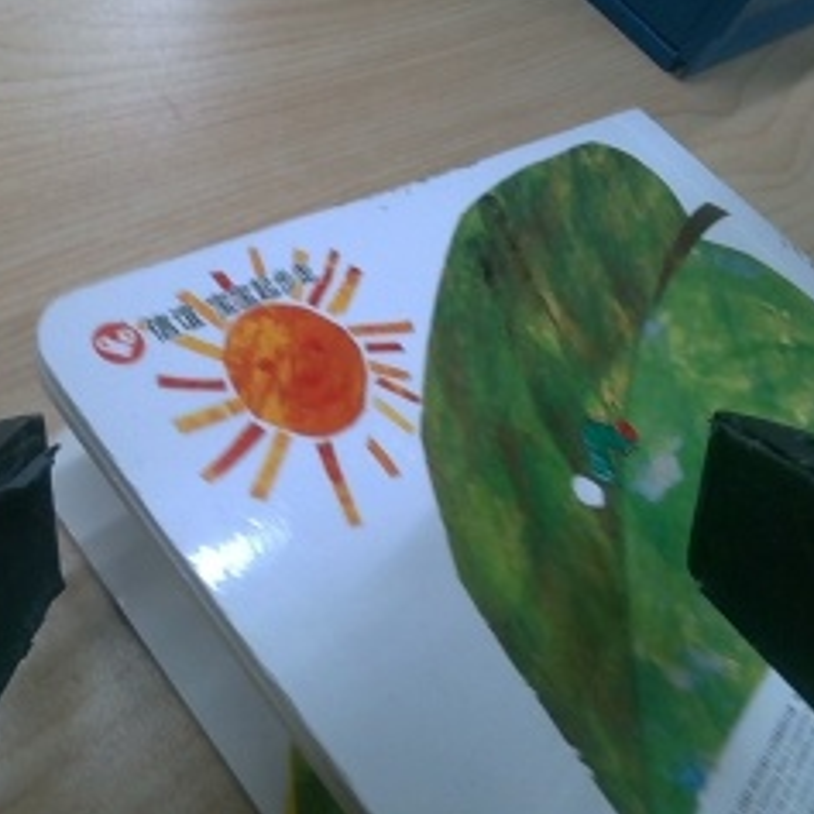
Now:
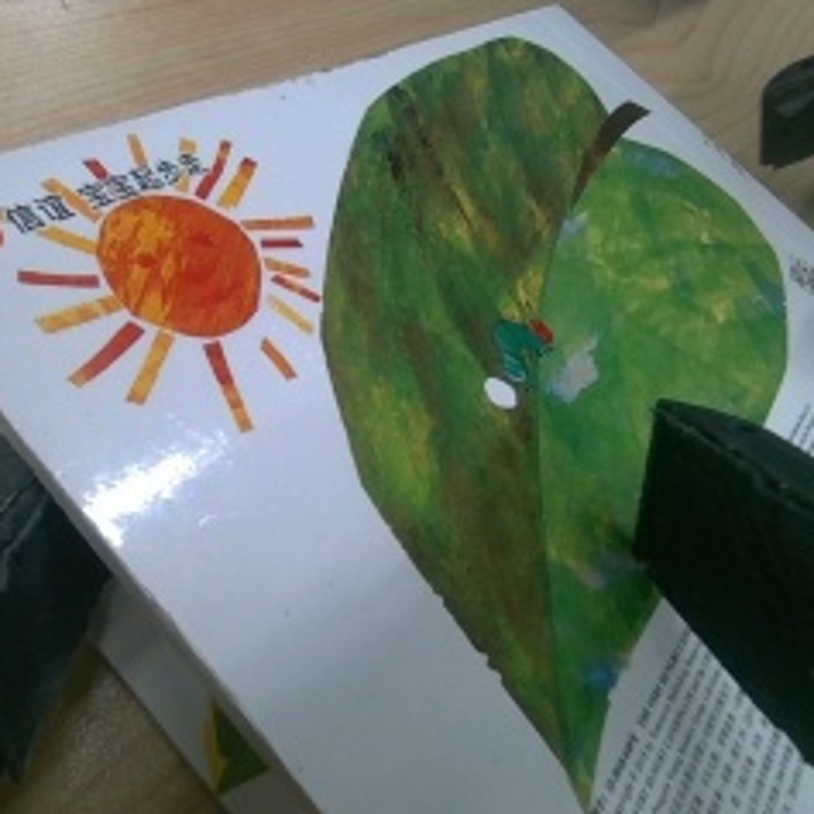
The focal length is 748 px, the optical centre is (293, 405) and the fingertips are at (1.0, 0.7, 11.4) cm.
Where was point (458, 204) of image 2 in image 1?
[546, 307]
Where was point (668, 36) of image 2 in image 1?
[749, 125]
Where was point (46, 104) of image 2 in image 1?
[159, 209]
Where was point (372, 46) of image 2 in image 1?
[460, 152]
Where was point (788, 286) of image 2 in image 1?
out of view
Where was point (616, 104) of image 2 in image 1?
[695, 207]
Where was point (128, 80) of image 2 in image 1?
[231, 185]
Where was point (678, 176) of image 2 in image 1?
[757, 277]
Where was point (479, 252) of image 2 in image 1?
[566, 354]
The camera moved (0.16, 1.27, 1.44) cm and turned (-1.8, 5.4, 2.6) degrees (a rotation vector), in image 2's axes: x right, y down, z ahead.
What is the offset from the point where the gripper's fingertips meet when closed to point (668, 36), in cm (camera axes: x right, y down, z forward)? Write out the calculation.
Same point in image 1: (749, 125)
Lens distortion: small
Corrected for the turn = (749, 125) rotated by (1.8, -5.4, -2.6) degrees = (649, 94)
Disparity in y = 94 - 36 = 58 px
Pixels from centre = 94 - 405 = -311 px
Depth = (focal length * move down - pixels from centre * move ahead) / disparity = (748 * 1.27 - (-311) * 1.44) / 58 = (949.96 - (-447.84)) / 58 = 1397.8 / 58 = 24.1 cm
Right of the camera ≈ 12.2 cm
Down from the camera ≈ -12.1 cm
From the fingertips = (right, down, depth) - fingertips = (12.2, -12.1, 24.1) - (1.0, 0.7, 11.4) = (11.2, -12.8, 12.7) cm
Would the fingertips close on that exact spot? no
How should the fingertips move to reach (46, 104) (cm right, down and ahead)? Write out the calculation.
Same point in image 1: (159, 209)
Lens distortion: small
Corrected for the turn = (159, 209) rotated by (1.8, -5.4, -2.6) degrees = (74, 187)
Disparity in y = 187 - 104 = 83 px
Pixels from centre = 187 - 405 = -218 px
Depth = (focal length * move down - pixels from centre * move ahead) / disparity = (748 * 1.27 - (-218) * 1.44) / 83 = (949.96 - (-313.92)) / 83 = 1263.88 / 83 = 15.2 cm
Right of the camera = (x - centre x) * depth / focal length = (46 - 293) * 15.2 / 748 = -5.0 cm
Down from the camera = (y - centre y) * depth / focal length = (104 - 405) * 15.2 / 748 = -6.1 cm
From the fingertips = (right, down, depth) - fingertips = (-5.0, -6.1, 15.2) - (1.0, 0.7, 11.4) = (-6.0, -6.8, 3.8) cm
Would the fingertips close on that exact spot? no
